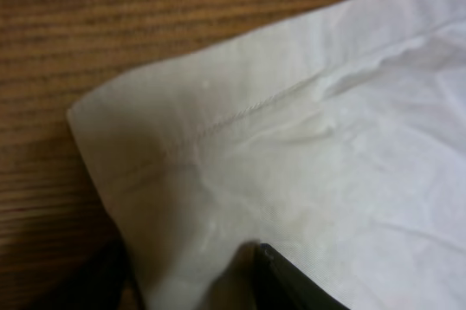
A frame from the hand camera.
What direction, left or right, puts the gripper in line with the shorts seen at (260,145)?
right
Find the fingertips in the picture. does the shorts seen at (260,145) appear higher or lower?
higher
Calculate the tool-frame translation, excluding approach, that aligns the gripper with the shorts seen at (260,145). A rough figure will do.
right 2 cm / up 3 cm
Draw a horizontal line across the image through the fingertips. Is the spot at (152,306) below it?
yes
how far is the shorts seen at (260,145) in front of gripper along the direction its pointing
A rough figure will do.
2 cm
